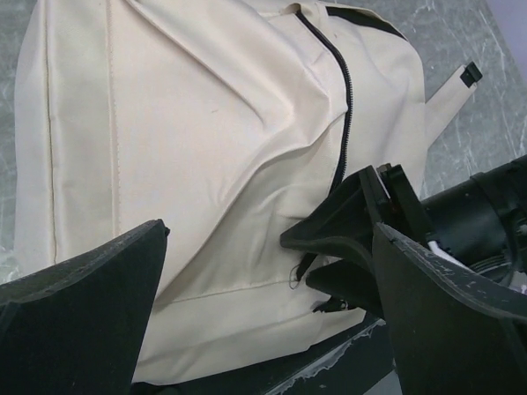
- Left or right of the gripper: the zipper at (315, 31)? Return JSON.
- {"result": "right"}
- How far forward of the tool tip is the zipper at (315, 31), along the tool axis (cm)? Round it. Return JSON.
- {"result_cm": 21}
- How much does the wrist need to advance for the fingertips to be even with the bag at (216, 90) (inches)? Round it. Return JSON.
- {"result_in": 6}
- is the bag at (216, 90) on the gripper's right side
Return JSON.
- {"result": false}
